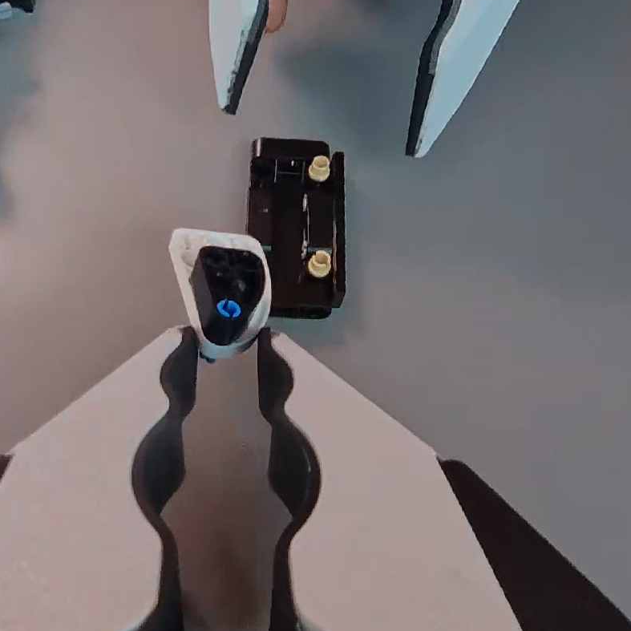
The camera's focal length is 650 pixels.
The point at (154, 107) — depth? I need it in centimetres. 20.9 centimetres or so.
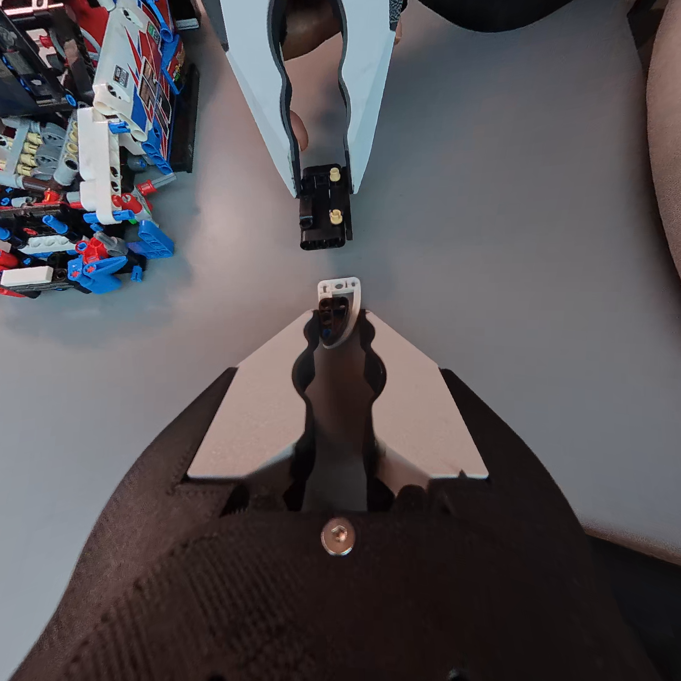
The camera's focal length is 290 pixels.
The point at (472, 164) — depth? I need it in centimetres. 18.1 centimetres or so.
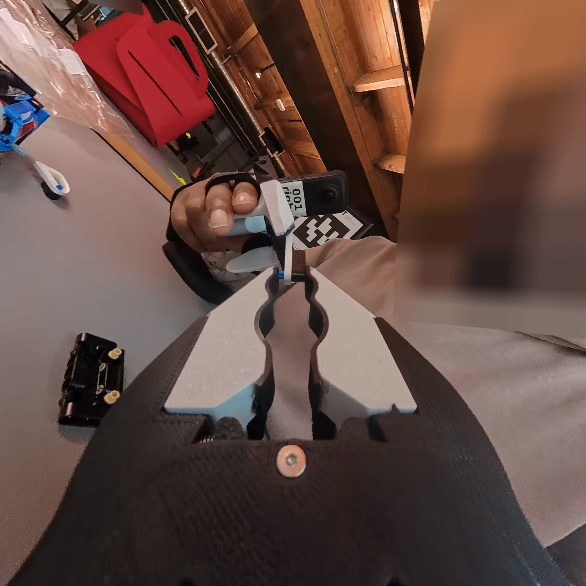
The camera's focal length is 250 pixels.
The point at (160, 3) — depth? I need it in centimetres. 470.4 centimetres or so.
